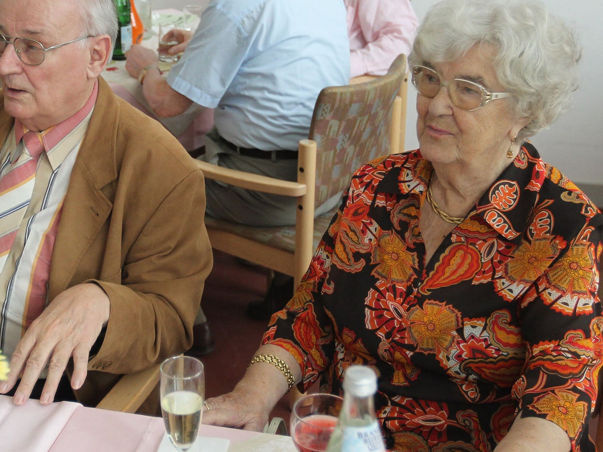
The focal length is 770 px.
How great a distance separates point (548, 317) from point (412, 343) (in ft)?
0.77

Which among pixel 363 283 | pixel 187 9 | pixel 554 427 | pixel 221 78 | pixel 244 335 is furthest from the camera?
pixel 187 9

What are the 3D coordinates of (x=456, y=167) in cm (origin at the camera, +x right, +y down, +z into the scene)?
(27, -10, 139)

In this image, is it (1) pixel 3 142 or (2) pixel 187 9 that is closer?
(1) pixel 3 142

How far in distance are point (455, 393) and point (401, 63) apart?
122cm

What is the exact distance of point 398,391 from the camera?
142 cm

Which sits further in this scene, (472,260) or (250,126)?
(250,126)

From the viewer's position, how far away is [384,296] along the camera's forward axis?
4.56 ft

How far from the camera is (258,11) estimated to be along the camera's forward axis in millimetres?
2274

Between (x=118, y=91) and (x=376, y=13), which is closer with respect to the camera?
(x=118, y=91)

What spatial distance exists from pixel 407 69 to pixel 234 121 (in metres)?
1.04

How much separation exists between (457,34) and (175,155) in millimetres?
584

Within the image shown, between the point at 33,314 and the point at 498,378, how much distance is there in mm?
880

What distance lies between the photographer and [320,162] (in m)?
2.18

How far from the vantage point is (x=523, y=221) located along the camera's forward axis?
1315mm

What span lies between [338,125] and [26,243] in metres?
0.95

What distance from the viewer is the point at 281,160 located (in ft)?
8.23

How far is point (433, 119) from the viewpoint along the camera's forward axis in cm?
137

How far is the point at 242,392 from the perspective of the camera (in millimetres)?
1368

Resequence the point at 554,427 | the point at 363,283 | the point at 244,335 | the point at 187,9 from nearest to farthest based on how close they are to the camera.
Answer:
1. the point at 554,427
2. the point at 363,283
3. the point at 244,335
4. the point at 187,9

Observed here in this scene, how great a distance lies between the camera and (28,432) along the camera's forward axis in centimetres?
109

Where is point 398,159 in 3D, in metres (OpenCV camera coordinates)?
(0.18, -0.13, 1.49)

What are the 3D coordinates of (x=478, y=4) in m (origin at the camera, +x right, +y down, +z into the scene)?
(0.30, -0.38, 1.34)
